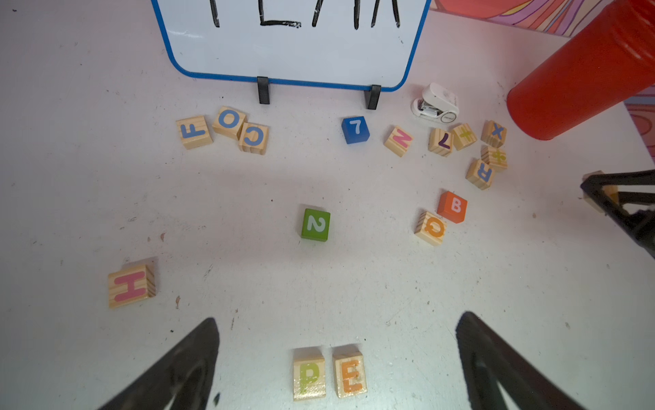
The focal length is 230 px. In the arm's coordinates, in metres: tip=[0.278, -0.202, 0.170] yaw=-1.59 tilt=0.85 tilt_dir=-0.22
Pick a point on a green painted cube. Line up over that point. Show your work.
Green painted cube: at (317, 218)
Going straight down, the gripper lands at: (293, 308)
Error right in the picture ≈ 0.020 m
Error up in the picture ≈ 0.087 m
Picture right, in the arm's axes = (cos(yaw), sin(yaw)) = (cos(-1.59), sin(-1.59)) = (-0.019, -1.000)
Picture up, in the arm's axes = (-sin(yaw), cos(yaw)) = (1.000, -0.019)
Move = error right · picture right + error up · picture up = 0.020 · (-0.019, -1.000) + 0.087 · (1.000, -0.019) = (0.087, -0.022) m
Target = tip + move = (0.278, -0.202) + (0.087, -0.022) = (0.365, -0.224) m
Length of the move = √(0.087² + (-0.022)²) = 0.090 m
Lined up to begin with (within 0.02 m)? 0.090 ≥ 0.02, so no
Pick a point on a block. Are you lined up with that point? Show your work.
Block: at (133, 288)
Going straight down, the gripper lands at: (293, 308)
Error right in the picture ≈ -0.146 m
Error up in the picture ≈ 0.018 m
Picture right, in the arm's axes = (cos(yaw), sin(yaw)) = (cos(-1.59), sin(-1.59)) = (-0.019, -1.000)
Picture up, in the arm's axes = (-sin(yaw), cos(yaw)) = (1.000, -0.019)
Move = error right · picture right + error up · picture up = -0.146 · (-0.019, -1.000) + 0.018 · (1.000, -0.019) = (0.021, 0.146) m
Target = tip + move = (0.278, -0.202) + (0.021, 0.146) = (0.299, -0.056) m
Length of the move = √(0.021² + 0.146²) = 0.148 m
Lined up (within 0.02 m)? 0.148 ≥ 0.02, so no
